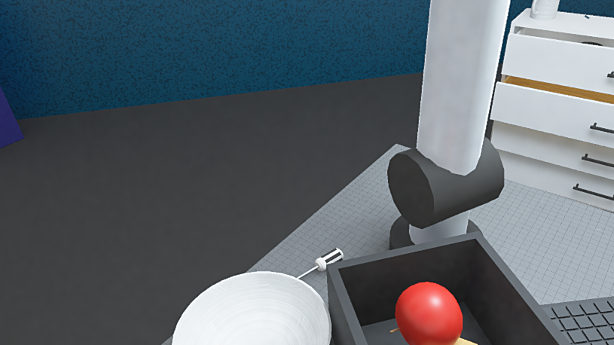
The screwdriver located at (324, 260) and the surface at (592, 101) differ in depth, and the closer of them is the screwdriver located at (324, 260).
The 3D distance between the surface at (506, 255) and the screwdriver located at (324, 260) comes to 280 millimeters.
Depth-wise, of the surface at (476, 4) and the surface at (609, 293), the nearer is the surface at (476, 4).
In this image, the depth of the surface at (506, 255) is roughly 717 millimeters.
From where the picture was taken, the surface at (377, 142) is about 2555 millimeters away.
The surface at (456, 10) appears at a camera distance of 488 millimeters.
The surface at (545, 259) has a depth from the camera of 705 millimeters.
